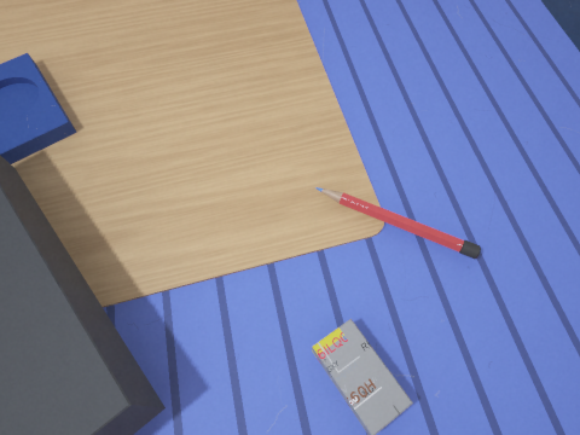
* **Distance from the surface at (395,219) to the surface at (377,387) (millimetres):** 118
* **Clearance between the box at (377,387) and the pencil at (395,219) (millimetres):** 80
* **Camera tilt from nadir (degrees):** 27
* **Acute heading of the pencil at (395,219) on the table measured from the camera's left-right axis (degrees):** 26
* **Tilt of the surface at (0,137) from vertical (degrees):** 90
